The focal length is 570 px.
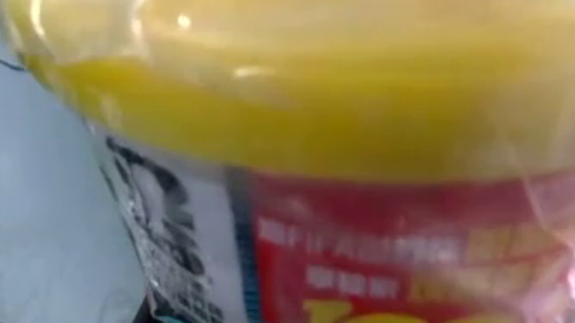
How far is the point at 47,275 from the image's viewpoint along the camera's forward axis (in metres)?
1.034

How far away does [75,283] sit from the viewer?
1.025m

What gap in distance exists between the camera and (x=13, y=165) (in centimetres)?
116.6

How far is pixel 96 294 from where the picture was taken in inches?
39.96

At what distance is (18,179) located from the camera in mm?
1147

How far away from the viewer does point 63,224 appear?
1092 mm
